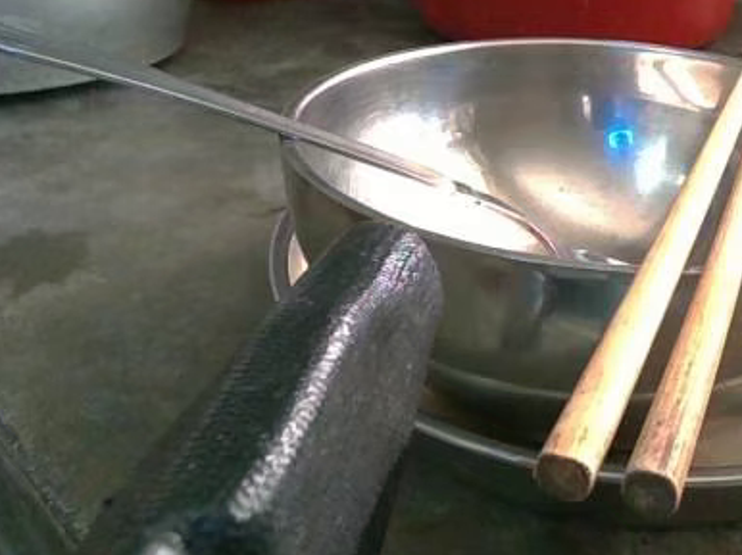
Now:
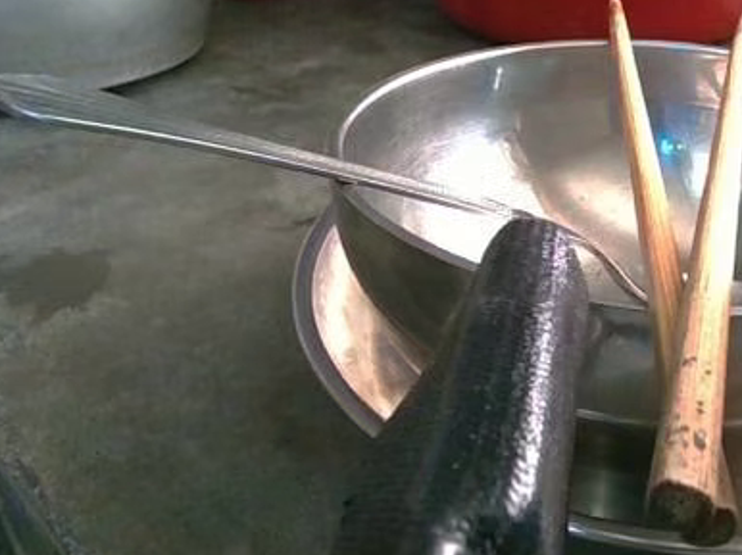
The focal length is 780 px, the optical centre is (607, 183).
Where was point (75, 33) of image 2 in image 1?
[56, 27]
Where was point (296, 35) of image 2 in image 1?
[275, 38]
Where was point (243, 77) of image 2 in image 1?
[221, 76]
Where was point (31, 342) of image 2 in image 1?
[10, 314]
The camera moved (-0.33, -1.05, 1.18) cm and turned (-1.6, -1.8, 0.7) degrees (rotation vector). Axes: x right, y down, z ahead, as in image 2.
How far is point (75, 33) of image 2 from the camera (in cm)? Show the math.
Same point in image 1: (56, 27)
Lens distortion: small
Without the rotation = (56, 27) rotated by (1.6, 1.8, -0.7) degrees = (87, 14)
Shift in y = 14 − 33 = -19 px
Pixels from centre = 14 − 183 = -169 px
Depth = (focal length × move down − pixels from centre × move ahead) ÷ shift = (780 × (-1.05) − (-169) × 1.18) ÷ (-19) = (-819 − (-199.42)) ÷ (-19) = -619.58 ÷ (-19) = 32.6 cm
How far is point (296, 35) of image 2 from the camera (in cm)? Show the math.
Same point in image 1: (275, 38)
Lens distortion: small
Without the rotation = (275, 38) rotated by (1.6, 1.8, -0.7) degrees = (300, 21)
Shift in y = 21 − 35 = -14 px
Pixels from centre = 21 − 183 = -162 px
Depth = (focal length × move down − pixels from centre × move ahead) ÷ shift = (780 × (-1.05) − (-162) × 1.18) ÷ (-14) = (-819 − (-191.16)) ÷ (-14) = -627.84 ÷ (-14) = 44.8 cm
